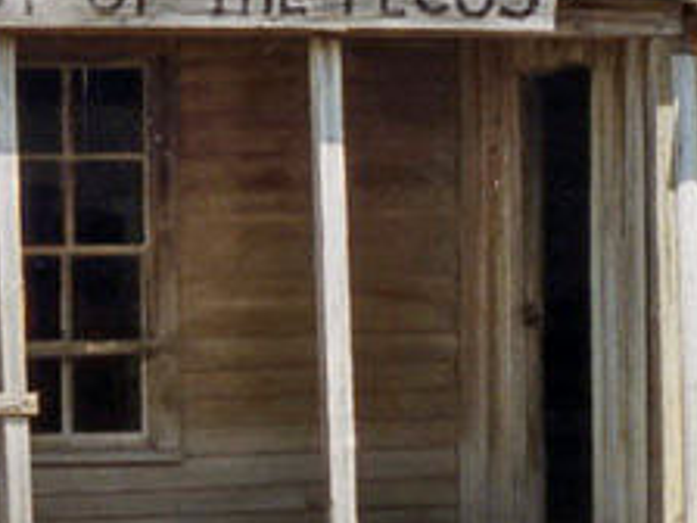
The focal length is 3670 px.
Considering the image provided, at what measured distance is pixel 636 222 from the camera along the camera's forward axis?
12.9 meters

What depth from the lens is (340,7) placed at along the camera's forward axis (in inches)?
477

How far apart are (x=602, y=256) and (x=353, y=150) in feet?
4.45

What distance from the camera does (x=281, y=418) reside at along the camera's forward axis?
1413cm

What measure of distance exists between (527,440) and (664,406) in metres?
1.18

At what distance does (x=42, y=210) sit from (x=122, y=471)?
3.41 feet

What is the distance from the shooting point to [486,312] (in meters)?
14.1

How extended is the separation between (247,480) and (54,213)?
127cm

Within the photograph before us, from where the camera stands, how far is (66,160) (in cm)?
1386

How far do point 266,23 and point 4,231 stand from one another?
43.3 inches

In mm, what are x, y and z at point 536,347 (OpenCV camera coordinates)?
(698, 320, 13824)

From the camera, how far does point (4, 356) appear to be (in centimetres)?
1186

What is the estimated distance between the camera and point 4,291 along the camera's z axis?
11956 mm

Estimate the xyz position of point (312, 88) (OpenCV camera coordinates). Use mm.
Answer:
(-121, -576, 12297)

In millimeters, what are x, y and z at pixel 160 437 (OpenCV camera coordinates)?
(-713, 668, 13942)

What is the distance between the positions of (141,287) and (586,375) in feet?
5.68

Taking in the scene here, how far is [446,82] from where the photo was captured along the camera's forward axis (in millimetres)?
14297

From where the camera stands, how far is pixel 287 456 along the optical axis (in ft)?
46.4
